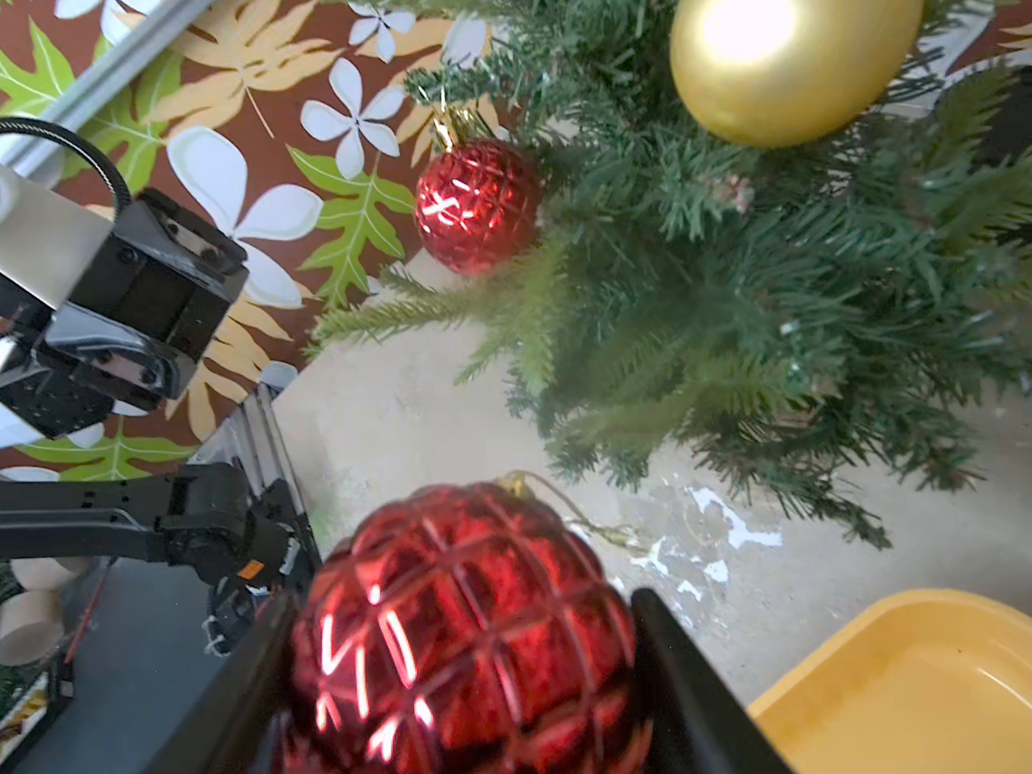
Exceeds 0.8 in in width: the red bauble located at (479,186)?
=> yep
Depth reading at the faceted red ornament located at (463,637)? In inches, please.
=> 2.6 in
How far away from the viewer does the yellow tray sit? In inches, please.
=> 11.1 in
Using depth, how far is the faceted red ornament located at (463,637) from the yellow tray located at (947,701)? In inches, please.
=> 14.5 in
